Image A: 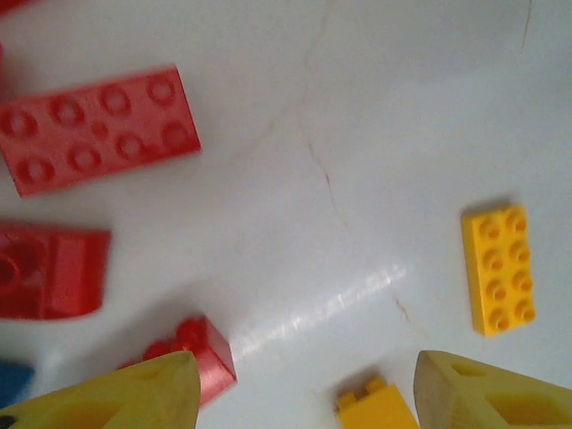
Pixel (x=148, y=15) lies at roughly 0.16 m from the camera.
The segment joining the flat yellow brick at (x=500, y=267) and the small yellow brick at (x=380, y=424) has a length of 0.10 m.
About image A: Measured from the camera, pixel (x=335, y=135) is 0.18 m away.
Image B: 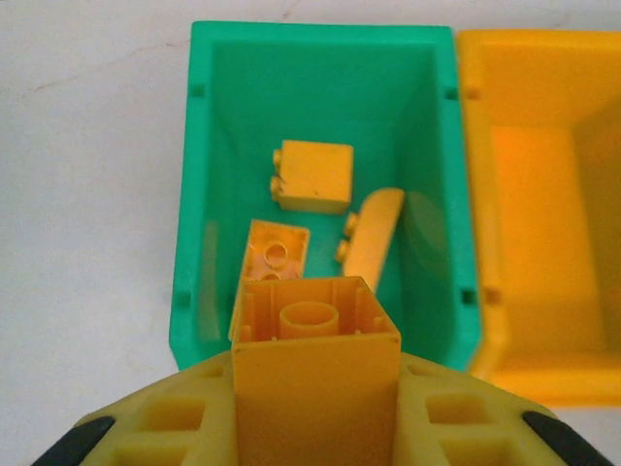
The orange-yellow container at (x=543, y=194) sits 0.24 m from the camera.
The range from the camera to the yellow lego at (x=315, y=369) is 0.07 m.
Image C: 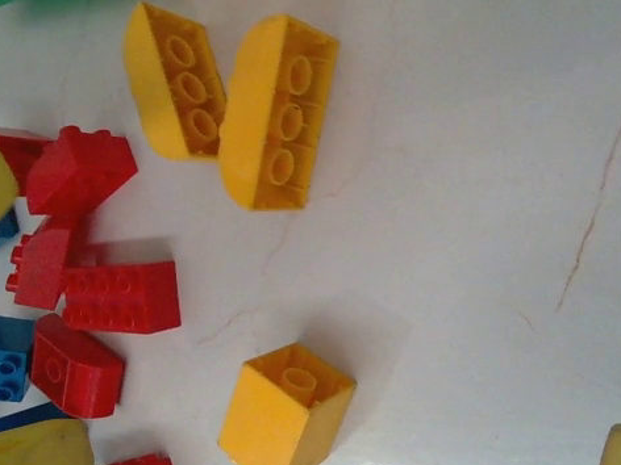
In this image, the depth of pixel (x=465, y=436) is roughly 0.17 m.
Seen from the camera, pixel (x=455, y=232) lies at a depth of 0.17 m.
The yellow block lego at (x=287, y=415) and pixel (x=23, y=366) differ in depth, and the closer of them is the yellow block lego at (x=287, y=415).
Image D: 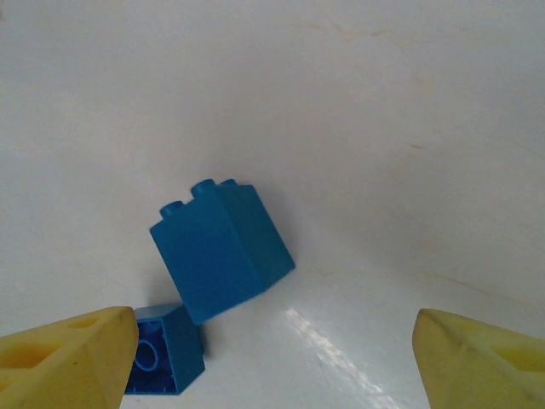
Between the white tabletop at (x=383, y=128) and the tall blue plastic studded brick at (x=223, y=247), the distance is 0.07 m.
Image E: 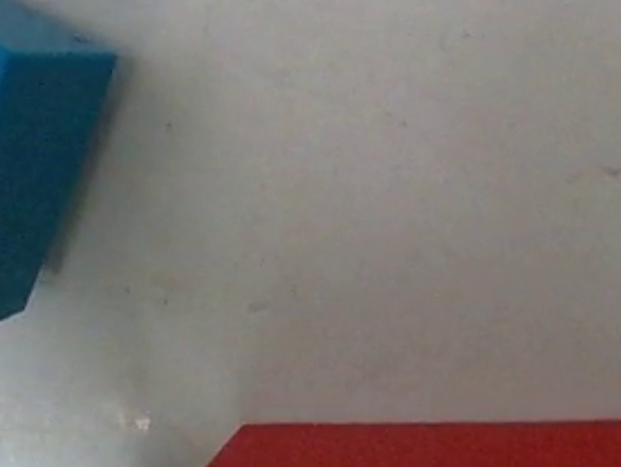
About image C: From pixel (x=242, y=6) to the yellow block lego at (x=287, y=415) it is 0.16 m.
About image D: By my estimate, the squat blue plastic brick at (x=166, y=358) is 0.14 m from the camera.
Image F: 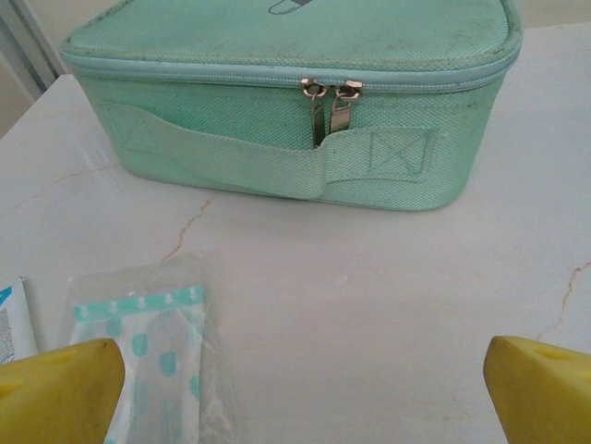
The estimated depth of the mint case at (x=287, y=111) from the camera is 0.18 m.
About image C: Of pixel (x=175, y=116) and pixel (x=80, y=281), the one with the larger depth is pixel (x=80, y=281).
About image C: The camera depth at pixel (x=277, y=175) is 0.19 m.
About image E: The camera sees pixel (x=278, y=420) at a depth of 0.10 m.
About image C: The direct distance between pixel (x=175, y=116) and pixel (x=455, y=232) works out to 0.11 m.
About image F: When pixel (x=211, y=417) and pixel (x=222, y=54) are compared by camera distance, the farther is pixel (x=222, y=54).
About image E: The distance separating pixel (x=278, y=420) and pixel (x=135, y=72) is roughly 0.04 m.
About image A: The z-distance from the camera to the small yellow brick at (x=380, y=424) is 0.18 m.
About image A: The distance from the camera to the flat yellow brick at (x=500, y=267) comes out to 0.20 m.
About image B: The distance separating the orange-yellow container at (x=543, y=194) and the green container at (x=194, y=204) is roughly 0.21 m.
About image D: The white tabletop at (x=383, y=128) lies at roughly 0.12 m from the camera.
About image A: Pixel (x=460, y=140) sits 0.20 m from the camera.
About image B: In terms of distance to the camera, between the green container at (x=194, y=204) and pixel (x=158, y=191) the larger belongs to pixel (x=158, y=191).
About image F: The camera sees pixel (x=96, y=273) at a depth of 0.20 m.
